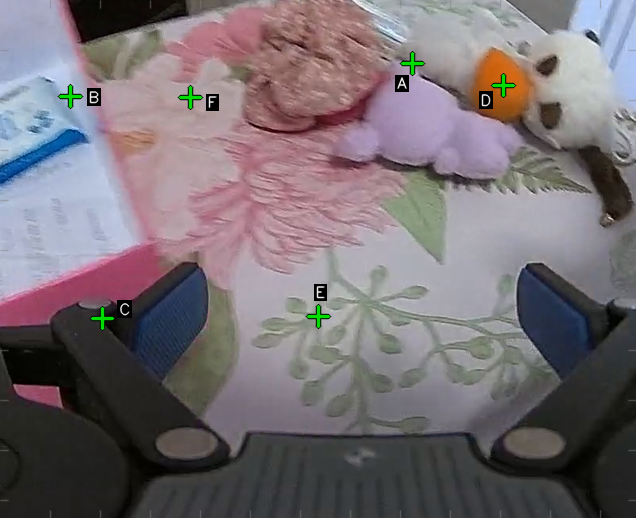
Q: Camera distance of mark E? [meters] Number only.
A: 0.330
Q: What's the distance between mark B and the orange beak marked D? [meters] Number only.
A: 0.315
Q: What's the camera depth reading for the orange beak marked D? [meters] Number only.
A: 0.378
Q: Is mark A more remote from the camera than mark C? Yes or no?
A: yes
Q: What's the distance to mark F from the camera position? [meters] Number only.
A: 0.422
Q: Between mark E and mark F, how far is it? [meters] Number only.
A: 0.200
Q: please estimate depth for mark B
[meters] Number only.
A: 0.403
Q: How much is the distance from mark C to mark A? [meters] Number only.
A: 0.374
